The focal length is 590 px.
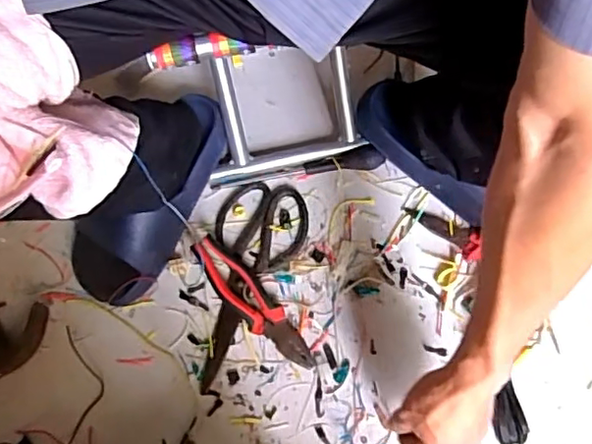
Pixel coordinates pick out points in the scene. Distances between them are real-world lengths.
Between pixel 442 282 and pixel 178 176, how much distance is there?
1.089 ft

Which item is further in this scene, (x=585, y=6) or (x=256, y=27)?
(x=256, y=27)

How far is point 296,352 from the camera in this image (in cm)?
66.9

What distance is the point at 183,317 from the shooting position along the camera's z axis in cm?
70.3

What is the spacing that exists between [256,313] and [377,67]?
0.383m

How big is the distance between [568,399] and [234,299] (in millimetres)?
388

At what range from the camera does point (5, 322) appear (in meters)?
0.694

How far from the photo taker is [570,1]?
25.7 cm

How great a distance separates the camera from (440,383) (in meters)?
0.498

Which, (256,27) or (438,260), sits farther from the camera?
(438,260)

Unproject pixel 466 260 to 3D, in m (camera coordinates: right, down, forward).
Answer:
(0.204, 0.046, 0.706)

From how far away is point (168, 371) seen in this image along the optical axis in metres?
0.678

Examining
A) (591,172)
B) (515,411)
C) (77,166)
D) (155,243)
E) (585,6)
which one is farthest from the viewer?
(155,243)

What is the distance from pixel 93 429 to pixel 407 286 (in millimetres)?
390

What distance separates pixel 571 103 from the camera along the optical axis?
1.012 feet

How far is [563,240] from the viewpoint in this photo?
0.360m

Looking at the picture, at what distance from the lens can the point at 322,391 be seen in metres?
0.661

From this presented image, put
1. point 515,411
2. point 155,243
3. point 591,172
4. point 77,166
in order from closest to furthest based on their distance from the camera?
point 591,172
point 77,166
point 515,411
point 155,243

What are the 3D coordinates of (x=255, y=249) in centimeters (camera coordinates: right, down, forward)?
(-5.0, 3.5, 73.2)

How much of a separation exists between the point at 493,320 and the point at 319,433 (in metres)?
0.297

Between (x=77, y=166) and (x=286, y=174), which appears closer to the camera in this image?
(x=77, y=166)

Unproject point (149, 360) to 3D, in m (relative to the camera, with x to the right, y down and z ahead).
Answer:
(-0.169, 0.160, 0.685)

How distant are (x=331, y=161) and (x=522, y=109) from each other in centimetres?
41.8
